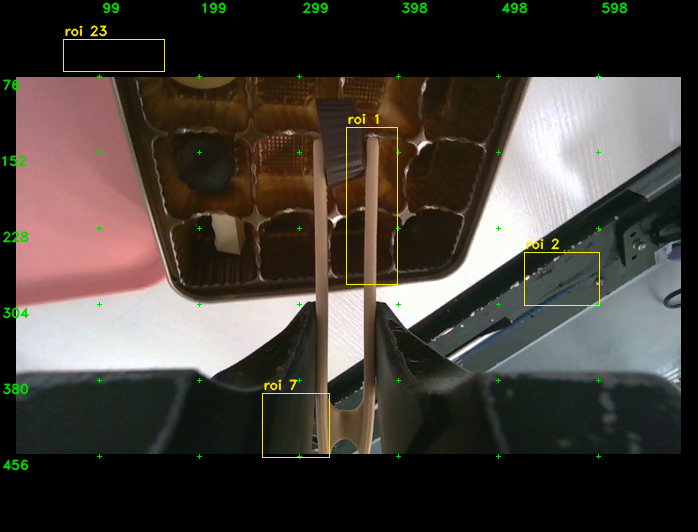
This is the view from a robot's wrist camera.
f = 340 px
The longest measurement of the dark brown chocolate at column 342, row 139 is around 0.03 m.
